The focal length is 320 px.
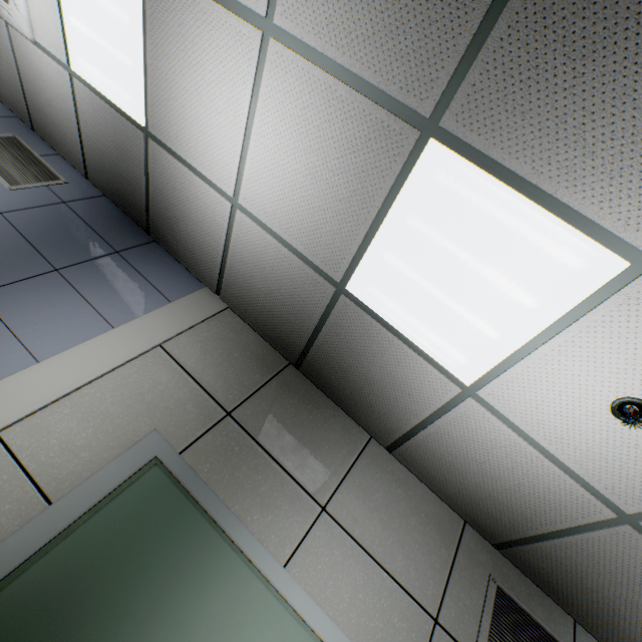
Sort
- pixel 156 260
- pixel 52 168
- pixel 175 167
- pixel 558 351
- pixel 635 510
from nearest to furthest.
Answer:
pixel 558 351 → pixel 635 510 → pixel 175 167 → pixel 156 260 → pixel 52 168

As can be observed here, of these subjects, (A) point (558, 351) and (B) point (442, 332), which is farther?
(B) point (442, 332)

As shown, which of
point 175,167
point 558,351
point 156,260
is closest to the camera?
point 558,351

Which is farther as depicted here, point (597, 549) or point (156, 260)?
point (156, 260)

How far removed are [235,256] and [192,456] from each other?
4.89ft

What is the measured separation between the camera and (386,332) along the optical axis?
2.05m

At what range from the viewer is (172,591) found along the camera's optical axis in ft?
5.35

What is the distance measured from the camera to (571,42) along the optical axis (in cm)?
108

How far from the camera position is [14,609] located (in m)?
1.42

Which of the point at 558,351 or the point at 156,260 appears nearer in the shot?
the point at 558,351

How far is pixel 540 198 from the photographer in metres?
1.32

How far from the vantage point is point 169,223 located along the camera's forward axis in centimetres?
289

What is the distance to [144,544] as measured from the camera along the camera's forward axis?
171cm

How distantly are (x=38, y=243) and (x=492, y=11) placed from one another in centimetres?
339

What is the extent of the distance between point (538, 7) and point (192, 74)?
6.13ft

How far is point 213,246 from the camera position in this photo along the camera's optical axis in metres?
2.68

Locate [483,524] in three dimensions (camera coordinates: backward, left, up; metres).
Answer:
(-2.33, -1.18, -1.48)

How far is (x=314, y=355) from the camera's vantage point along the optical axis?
256 cm

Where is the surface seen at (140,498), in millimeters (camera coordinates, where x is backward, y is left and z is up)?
(-1829, 1026, -1009)

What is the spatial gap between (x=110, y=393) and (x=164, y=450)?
545 millimetres

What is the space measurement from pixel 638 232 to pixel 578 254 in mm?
184

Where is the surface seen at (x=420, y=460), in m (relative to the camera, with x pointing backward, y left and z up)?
(-2.41, -0.75, -1.05)

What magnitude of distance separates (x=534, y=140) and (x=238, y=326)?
7.82 feet
